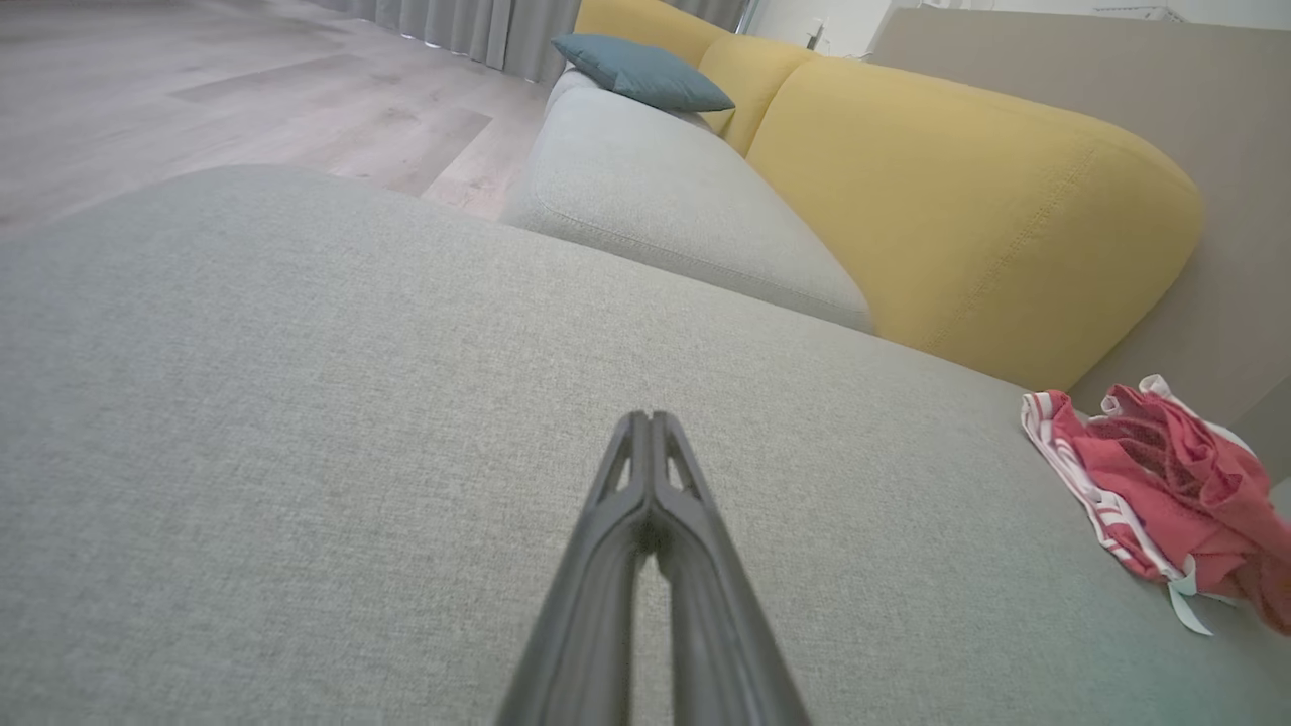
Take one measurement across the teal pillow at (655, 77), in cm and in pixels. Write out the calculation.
Actual size ~ 65.3 cm
Opposite edges: (553, 40), (733, 105)
Size in the image = sqrt((733 - 553)**2 + (105 - 40)**2) = 191 px
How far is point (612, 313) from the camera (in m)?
0.344
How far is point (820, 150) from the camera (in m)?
1.116
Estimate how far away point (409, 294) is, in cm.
28.4
